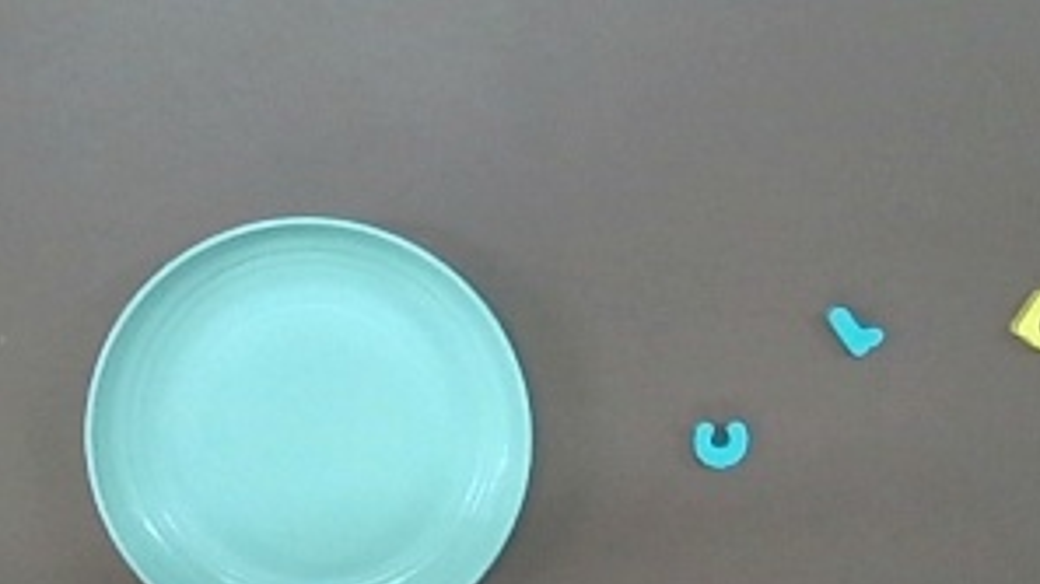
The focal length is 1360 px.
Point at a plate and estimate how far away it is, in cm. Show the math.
Location: (306, 407)
Edges: (85, 435), (530, 435)
Apparent size = 530 - 85 = 445 px
Physical size: about 19.8 cm
Depth = focal length * physical size / apparent size = 1360 * 19.8 / 445 = 60.5 cm
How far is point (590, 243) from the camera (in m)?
0.613
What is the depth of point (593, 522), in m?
0.635
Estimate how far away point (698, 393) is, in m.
0.625
